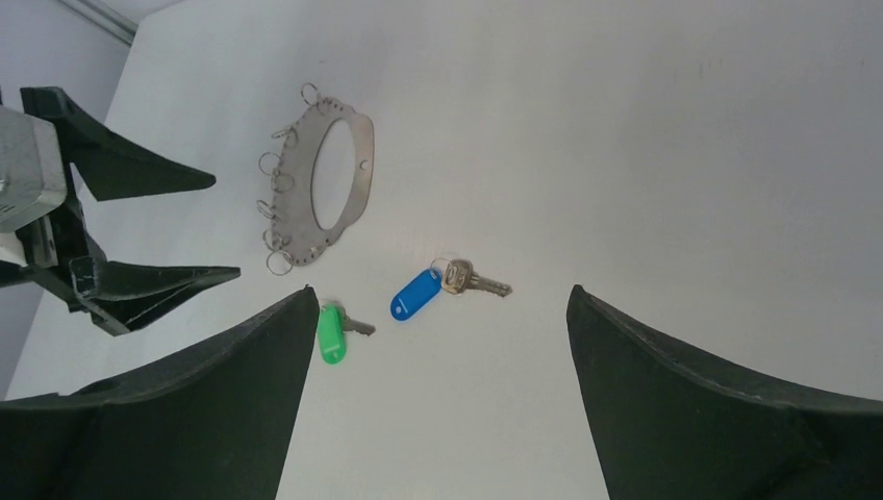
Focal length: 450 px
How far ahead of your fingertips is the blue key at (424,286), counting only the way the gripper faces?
4.2 in
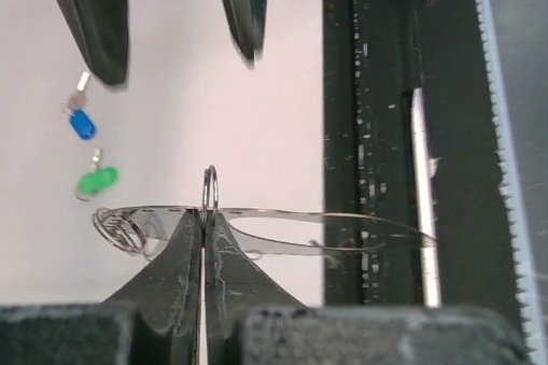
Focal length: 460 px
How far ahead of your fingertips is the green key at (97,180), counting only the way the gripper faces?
9.4 in
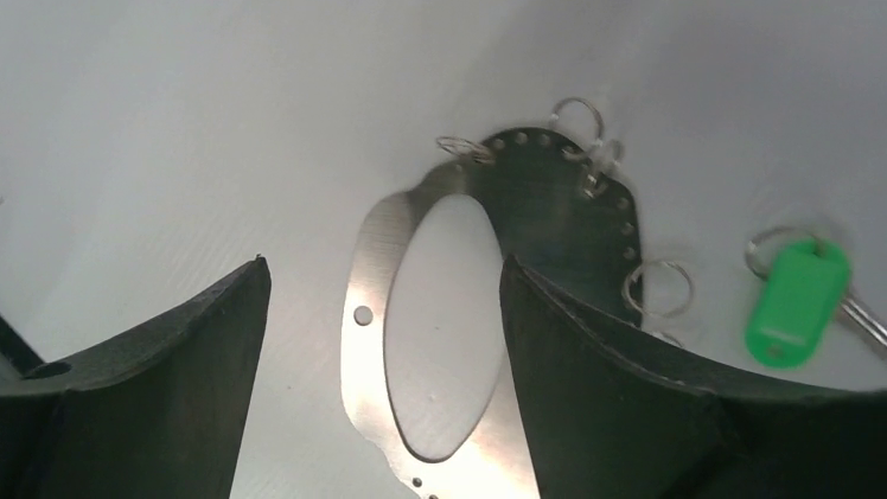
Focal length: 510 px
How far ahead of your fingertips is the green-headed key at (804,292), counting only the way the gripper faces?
0.4 in
